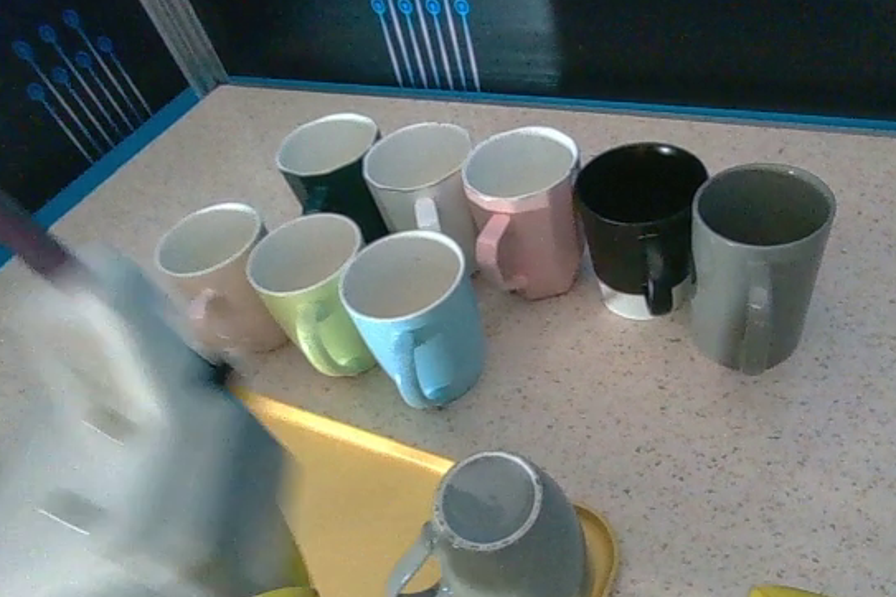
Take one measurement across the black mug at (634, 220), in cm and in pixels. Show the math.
True size ≈ 12.2 cm
Opposite edges: (618, 312), (648, 142)
Apparent size = √((648 - 618)² + (312 - 142)²) = 173 px
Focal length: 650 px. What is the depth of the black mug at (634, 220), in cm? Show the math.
Depth = focal length · true size / apparent size = 650 · 12.2 / 173 = 45.8 cm
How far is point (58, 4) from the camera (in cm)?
74.1
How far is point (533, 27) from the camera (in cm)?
68.2
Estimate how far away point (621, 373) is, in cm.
46.4
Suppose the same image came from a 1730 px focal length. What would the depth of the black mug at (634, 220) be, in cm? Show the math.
Depth = focal length · true size / apparent size = 1730 · 12.2 / 173 = 122.0 cm
